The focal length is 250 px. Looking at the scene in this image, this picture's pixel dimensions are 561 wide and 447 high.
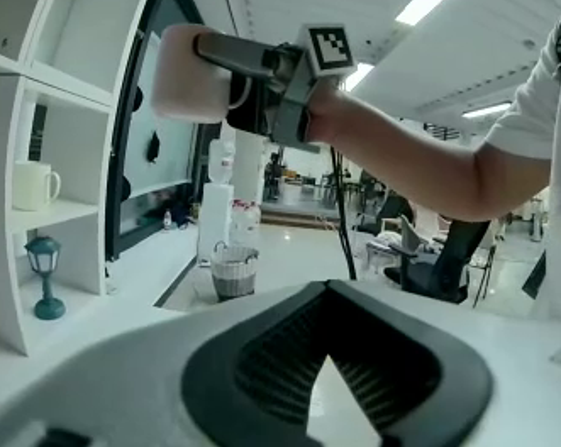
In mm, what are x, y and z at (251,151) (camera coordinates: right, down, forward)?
(-462, -1099, 3855)

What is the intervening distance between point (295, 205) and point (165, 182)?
2.651 m

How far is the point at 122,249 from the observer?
1840 mm

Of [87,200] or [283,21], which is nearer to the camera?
[87,200]

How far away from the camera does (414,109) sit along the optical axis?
181.08 inches

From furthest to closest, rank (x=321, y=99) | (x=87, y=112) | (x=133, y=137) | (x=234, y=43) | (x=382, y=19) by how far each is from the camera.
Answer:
1. (x=382, y=19)
2. (x=133, y=137)
3. (x=87, y=112)
4. (x=321, y=99)
5. (x=234, y=43)

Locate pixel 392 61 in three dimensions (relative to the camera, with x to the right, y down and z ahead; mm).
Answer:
(1557, -2233, 2880)

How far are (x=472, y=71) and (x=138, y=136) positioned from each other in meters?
4.238

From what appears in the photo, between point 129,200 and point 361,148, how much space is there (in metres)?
2.269

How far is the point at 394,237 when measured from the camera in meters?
2.625

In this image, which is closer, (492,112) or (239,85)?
(239,85)

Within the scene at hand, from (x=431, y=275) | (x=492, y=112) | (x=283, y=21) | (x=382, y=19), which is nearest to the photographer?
(x=431, y=275)

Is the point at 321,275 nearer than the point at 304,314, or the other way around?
the point at 304,314

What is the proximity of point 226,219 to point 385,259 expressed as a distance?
5.901 feet

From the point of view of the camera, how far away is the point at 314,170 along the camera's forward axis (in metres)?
5.029

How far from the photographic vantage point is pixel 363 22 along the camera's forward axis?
7.164 ft

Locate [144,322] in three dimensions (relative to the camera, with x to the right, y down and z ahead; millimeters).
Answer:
(-332, 252, 611)

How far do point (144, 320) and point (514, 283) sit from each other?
365.0 centimetres

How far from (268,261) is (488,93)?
4181mm

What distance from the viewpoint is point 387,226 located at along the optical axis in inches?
114.39

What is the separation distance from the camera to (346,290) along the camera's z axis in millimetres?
103

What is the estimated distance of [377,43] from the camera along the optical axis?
255.8 centimetres

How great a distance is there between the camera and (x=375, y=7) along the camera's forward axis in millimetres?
1866
